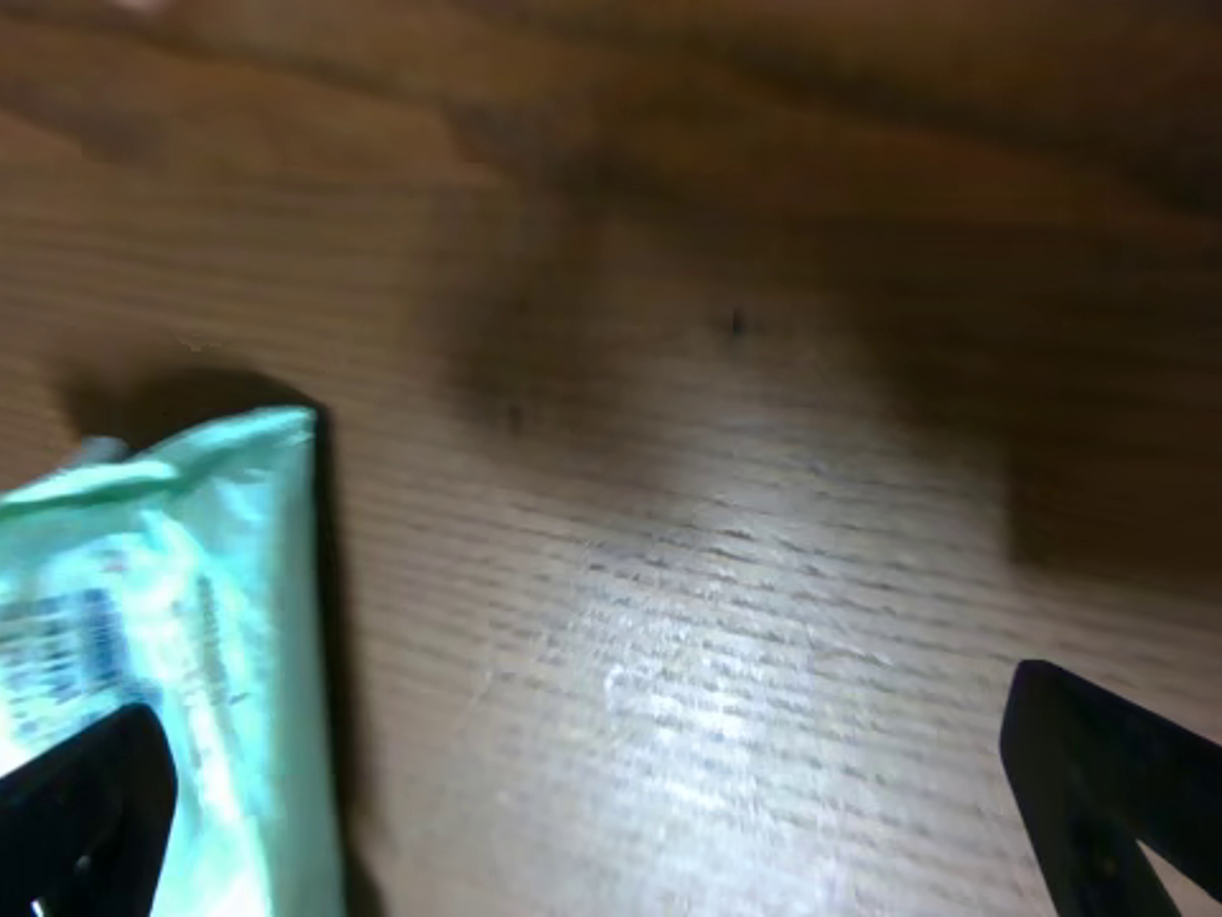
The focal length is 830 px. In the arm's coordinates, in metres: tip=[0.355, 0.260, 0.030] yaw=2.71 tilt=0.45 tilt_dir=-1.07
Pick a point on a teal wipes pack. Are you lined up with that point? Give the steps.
Teal wipes pack: pixel (115, 589)
Going straight down, the gripper lands at: (659, 630)
Gap right in the picture ≈ -0.082 m
Gap up in the picture ≈ 0.006 m
Picture right, in the arm's axes = (cos(yaw), sin(yaw)) = (cos(2.71), sin(2.71)) = (-0.908, 0.418)
Picture up, in the arm's axes = (-sin(yaw), cos(yaw)) = (-0.418, -0.908)
Move = gap right × picture right + gap up × picture up = -0.082 × (-0.908, 0.418) + 0.006 × (-0.418, -0.908) = (0.072, -0.040) m
Target = tip + move = (0.355, 0.260) + (0.072, -0.040) = (0.427, 0.220) m
Distance to move = √(0.072² + (-0.040)²) = 0.082 m
Lined up (within 0.02 m)? 0.082 ≥ 0.02, so no
